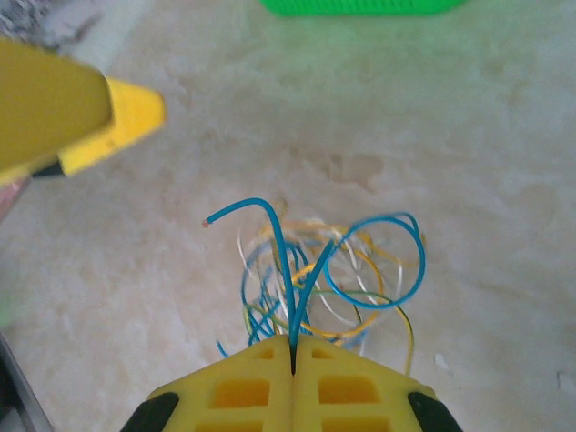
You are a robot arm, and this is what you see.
<question>What's the z-distance of the spot at 531,206 from the camera?</question>
<answer>roughly 18.8 centimetres</answer>
<question>What's the depth of the spot at 106,90 in this frame?</question>
<answer>roughly 8.9 centimetres</answer>
<question>please estimate depth for the spot at 321,227</question>
<answer>roughly 23.7 centimetres</answer>
